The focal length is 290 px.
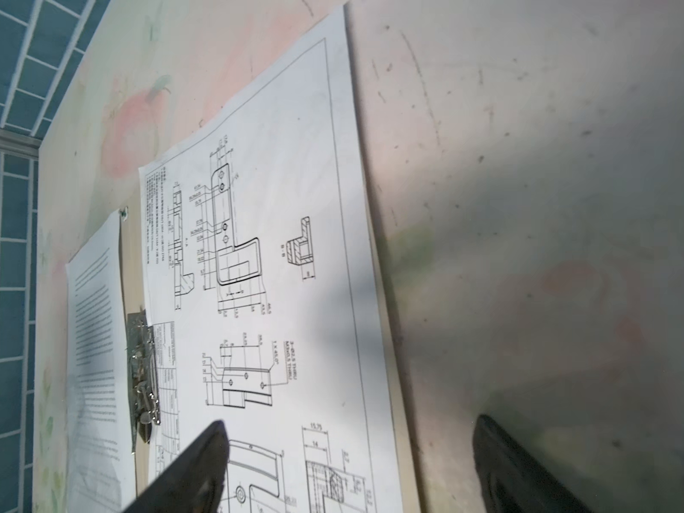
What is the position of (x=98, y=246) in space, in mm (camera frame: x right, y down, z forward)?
(-277, -10, 331)

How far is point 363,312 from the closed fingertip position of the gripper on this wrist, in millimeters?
44

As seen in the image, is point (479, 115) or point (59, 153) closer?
point (479, 115)

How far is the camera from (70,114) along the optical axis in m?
0.45

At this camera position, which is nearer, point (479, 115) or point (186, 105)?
point (479, 115)

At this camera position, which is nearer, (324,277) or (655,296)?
(655,296)

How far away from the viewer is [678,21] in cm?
7.5

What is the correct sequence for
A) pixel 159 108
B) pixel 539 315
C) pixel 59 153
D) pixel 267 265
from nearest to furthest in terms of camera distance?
pixel 539 315 < pixel 267 265 < pixel 159 108 < pixel 59 153

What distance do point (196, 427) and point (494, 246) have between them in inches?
8.10

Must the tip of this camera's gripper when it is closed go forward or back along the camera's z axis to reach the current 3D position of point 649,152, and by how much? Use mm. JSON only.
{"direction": "back", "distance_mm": 17}

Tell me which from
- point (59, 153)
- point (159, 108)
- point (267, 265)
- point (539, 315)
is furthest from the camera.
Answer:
point (59, 153)

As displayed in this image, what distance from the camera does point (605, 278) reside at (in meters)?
0.08

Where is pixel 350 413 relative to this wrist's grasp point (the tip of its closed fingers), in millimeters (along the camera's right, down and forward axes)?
(4, 9, 29)

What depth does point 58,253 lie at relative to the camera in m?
0.45

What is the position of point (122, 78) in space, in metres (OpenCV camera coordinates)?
(-0.237, -0.180, 0.320)

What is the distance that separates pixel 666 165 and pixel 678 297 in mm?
31

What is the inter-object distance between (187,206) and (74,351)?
313 mm

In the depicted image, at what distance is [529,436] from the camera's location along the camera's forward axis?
0.09m

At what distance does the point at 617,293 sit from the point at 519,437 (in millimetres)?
49

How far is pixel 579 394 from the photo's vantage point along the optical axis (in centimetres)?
7.9

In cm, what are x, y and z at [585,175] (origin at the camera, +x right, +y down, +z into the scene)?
(7.0, -2.2, 8.3)

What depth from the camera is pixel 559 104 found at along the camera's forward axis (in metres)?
0.09

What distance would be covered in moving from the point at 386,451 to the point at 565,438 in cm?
6.0

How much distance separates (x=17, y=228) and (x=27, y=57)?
12.58 inches

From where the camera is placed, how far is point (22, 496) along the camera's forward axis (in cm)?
51.5

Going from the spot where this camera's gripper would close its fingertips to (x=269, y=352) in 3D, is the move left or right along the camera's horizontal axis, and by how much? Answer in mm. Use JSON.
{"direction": "left", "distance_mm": 38}

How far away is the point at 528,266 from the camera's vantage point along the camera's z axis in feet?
0.29
